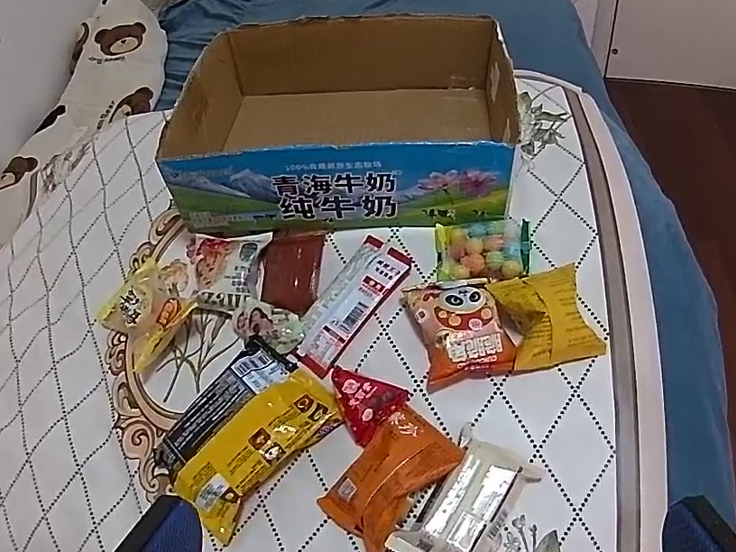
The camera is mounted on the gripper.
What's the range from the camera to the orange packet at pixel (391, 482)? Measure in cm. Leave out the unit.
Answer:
38
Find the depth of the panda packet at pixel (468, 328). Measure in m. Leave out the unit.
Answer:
0.43
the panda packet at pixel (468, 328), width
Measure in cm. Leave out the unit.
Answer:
6
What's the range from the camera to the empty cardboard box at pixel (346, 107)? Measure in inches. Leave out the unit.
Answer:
24
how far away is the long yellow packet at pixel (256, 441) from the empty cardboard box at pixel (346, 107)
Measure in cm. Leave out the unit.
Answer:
41
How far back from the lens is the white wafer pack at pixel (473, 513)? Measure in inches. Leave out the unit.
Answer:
14
